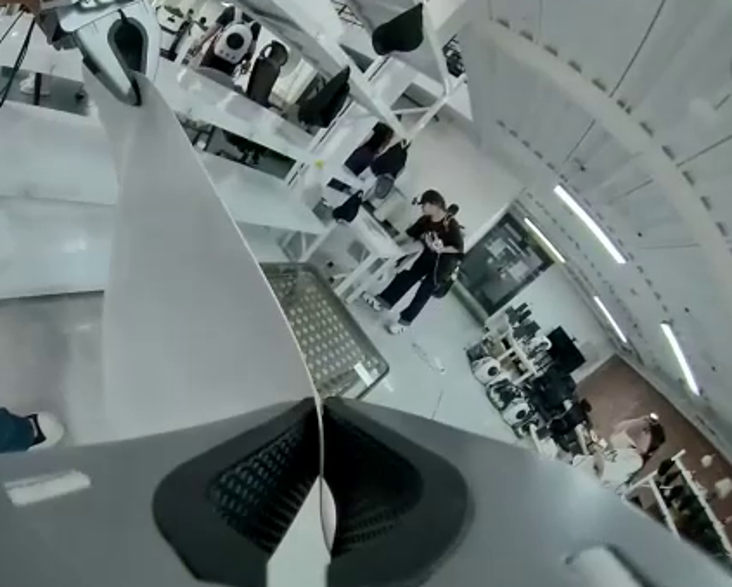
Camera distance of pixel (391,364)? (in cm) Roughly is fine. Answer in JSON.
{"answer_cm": 243}
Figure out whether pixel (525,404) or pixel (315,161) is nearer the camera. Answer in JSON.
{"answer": "pixel (315,161)"}
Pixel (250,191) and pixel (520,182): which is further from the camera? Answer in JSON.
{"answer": "pixel (520,182)"}
